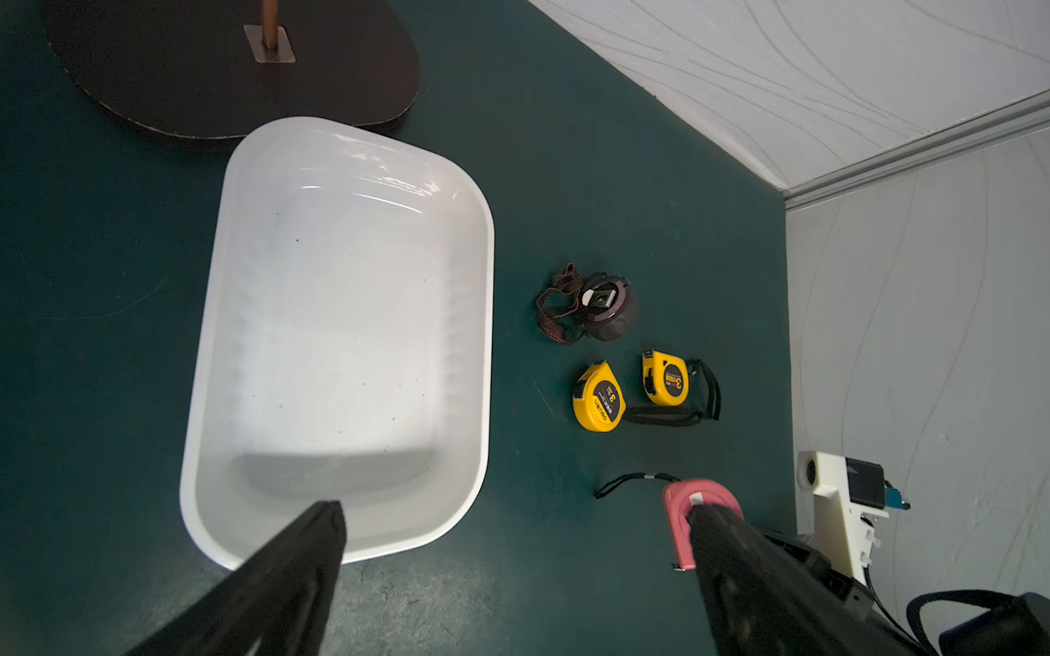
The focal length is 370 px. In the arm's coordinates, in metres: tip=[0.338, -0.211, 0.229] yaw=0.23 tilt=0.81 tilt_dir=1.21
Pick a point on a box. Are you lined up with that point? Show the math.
Box: pixel (340, 129)
Spot straight below the gripper: (376, 437)
Gap right in the picture ≈ -0.043 m
Gap up in the picture ≈ 0.190 m
Picture right, in the arm's axes = (cos(yaw), sin(yaw)) = (cos(0.23), sin(0.23)) = (0.974, 0.228)
Picture up, in the arm's axes = (-sin(yaw), cos(yaw)) = (-0.228, 0.974)
Move = gap right × picture right + gap up × picture up = -0.043 × (0.974, 0.228) + 0.190 × (-0.228, 0.974) = (-0.085, 0.175) m
Target = tip + move = (0.338, -0.211) + (-0.085, 0.175) = (0.253, -0.036) m
Distance to move = √((-0.085)² + 0.175²) = 0.195 m
Lined up (within 0.02 m)? 0.195 ≥ 0.02, so no
